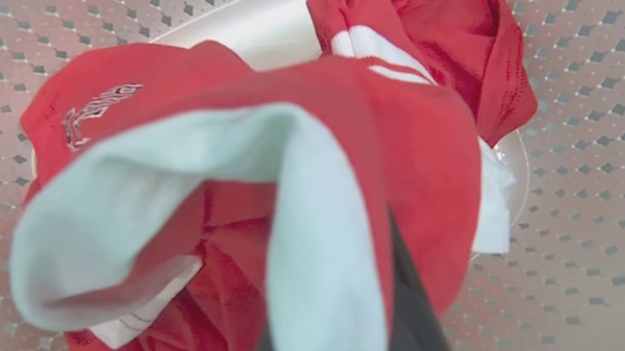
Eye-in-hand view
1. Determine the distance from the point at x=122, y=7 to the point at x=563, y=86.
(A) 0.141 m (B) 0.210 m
B
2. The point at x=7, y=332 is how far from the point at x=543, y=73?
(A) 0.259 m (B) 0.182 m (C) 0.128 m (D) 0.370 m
A
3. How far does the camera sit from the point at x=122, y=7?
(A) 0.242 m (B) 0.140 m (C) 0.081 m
A
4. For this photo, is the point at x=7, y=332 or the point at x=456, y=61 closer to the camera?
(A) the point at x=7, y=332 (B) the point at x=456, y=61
A
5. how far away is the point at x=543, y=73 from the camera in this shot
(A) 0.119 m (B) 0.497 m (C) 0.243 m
C
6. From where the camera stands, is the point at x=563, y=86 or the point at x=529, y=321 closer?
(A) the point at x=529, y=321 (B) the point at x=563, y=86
A
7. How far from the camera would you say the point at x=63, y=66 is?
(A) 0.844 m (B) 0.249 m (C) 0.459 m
B
